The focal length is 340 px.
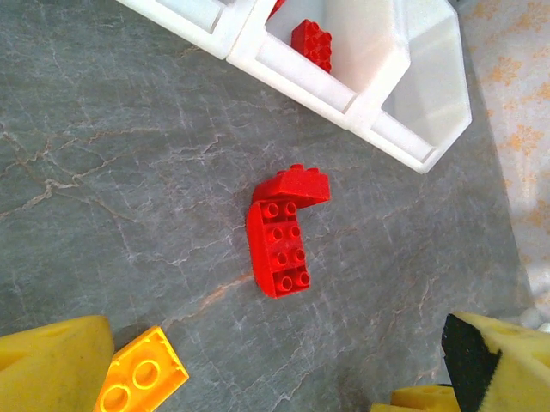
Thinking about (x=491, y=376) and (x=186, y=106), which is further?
(x=186, y=106)

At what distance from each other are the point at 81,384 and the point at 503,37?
2.727 feet

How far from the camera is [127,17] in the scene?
0.693 feet

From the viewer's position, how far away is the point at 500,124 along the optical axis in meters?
0.636

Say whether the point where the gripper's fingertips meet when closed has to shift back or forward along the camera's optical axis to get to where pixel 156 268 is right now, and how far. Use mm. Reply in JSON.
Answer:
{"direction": "forward", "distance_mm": 95}

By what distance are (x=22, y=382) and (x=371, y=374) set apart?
271 millimetres

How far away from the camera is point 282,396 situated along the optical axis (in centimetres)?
22.0

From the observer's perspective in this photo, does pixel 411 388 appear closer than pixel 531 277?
Yes

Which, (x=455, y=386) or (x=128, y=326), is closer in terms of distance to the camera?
(x=455, y=386)

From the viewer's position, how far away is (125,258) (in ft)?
0.590

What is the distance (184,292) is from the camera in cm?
19.6

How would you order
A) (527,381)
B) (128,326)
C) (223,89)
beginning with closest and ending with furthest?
(527,381) < (128,326) < (223,89)

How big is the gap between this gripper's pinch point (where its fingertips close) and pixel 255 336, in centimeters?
13.4

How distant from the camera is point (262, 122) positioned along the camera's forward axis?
0.263 m

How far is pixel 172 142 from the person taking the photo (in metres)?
0.211

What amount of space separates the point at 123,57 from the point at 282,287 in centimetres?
17.1

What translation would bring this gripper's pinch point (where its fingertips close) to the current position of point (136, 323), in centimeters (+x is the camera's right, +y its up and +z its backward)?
(-7.2, -2.6, -8.3)

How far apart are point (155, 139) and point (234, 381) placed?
6.07 inches

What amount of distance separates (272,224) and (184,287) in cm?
6.8

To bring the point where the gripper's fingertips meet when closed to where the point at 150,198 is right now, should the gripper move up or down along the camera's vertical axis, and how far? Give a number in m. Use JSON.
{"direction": "up", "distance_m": 0.039}

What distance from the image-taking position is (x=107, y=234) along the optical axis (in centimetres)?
17.7

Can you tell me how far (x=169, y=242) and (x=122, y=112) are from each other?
8.1 centimetres

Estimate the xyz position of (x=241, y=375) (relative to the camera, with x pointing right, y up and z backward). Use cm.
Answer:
(-1.8, -10.4, -20.6)

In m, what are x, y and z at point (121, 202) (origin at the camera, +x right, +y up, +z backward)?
(-0.082, 0.003, -0.185)

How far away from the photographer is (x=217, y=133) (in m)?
0.235

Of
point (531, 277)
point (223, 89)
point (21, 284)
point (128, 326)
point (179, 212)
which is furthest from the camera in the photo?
point (531, 277)

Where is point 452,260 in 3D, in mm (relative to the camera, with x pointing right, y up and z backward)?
(220, -65, -406)
